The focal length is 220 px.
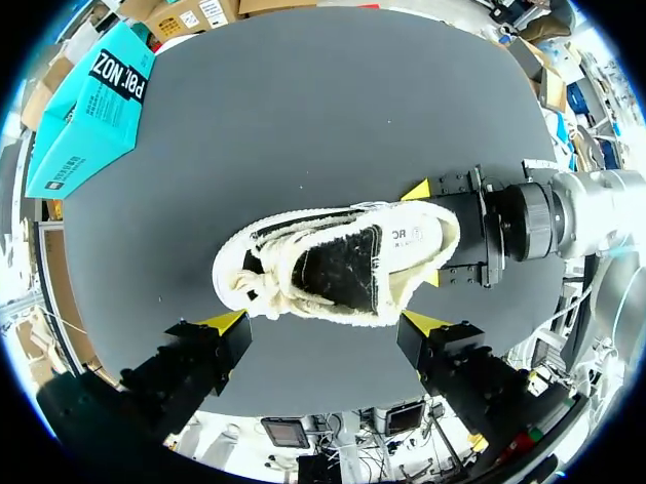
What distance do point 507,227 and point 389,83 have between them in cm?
23.3

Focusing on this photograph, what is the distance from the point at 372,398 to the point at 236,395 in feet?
0.689

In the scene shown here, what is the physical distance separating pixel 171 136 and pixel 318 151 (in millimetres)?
216

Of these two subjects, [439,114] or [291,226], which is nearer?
[291,226]

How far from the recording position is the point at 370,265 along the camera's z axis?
0.134 metres

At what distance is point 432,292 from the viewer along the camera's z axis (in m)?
0.250

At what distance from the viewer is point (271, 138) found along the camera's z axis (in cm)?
23.0

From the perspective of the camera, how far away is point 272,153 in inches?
9.12

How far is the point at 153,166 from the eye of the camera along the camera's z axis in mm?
227

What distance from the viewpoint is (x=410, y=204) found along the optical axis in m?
0.182

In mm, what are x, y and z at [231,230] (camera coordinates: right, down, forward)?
(-106, -13, 237)

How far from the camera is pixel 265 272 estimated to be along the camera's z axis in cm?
17.0

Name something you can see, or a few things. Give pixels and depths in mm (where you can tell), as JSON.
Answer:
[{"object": "shoebox", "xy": [88, 110]}, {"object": "shoe", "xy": [334, 263], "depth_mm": 150}]

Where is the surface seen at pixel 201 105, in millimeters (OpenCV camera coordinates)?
(-170, -189, 223)

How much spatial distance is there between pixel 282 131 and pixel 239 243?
0.139m

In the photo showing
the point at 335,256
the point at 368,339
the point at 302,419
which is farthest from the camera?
the point at 302,419

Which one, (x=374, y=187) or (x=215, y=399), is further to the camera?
(x=215, y=399)

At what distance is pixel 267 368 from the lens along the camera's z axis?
254 mm
